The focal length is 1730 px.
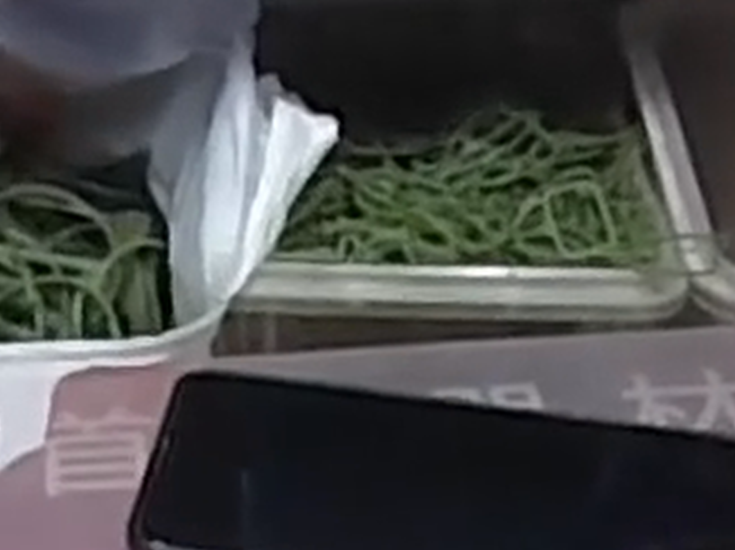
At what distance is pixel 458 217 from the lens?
1.890ft

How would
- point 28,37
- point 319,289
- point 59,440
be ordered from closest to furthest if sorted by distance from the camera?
point 59,440, point 319,289, point 28,37

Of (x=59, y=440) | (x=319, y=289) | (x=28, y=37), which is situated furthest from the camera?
(x=28, y=37)

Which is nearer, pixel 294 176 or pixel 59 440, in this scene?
pixel 59 440

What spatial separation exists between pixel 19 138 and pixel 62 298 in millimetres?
92

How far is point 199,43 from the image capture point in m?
0.589

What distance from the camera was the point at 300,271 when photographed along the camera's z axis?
546mm

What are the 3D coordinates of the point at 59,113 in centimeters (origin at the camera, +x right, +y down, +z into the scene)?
(-11.7, -6.1, 65.3)

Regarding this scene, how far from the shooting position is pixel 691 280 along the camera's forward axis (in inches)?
21.83

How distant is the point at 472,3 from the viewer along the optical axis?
69.6cm

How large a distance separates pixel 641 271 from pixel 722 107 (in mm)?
205

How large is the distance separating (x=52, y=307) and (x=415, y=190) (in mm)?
131

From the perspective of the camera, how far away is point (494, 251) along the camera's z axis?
571 millimetres

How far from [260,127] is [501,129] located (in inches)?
3.68

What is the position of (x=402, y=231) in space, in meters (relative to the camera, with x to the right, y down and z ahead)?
(0.011, -0.015, 0.571)

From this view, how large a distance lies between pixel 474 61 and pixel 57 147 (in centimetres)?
17.3

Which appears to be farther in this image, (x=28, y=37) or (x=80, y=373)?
(x=28, y=37)

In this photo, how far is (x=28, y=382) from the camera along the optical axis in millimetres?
501

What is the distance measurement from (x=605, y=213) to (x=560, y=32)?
0.451 feet

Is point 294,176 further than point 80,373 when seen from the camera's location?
Yes

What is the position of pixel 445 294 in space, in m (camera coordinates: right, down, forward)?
(0.024, 0.006, 0.550)

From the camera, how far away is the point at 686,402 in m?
0.521

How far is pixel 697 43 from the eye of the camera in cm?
72.3
